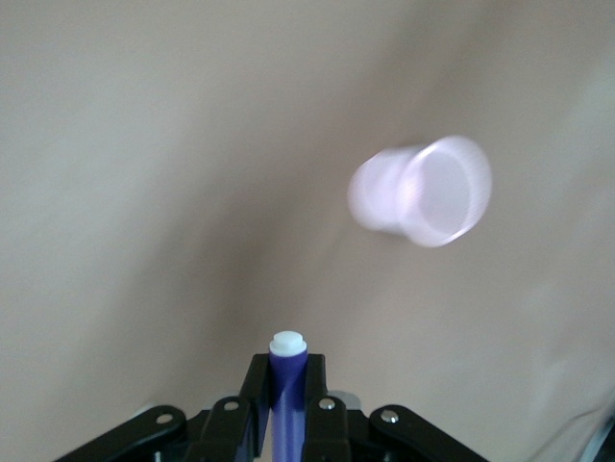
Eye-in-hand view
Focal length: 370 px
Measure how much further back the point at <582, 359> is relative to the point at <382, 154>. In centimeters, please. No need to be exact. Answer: 20
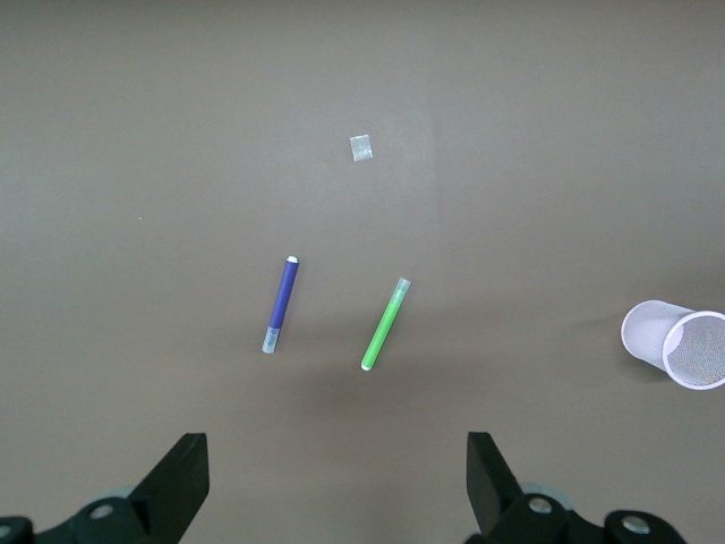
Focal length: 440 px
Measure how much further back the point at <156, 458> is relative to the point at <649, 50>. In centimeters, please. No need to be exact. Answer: 8
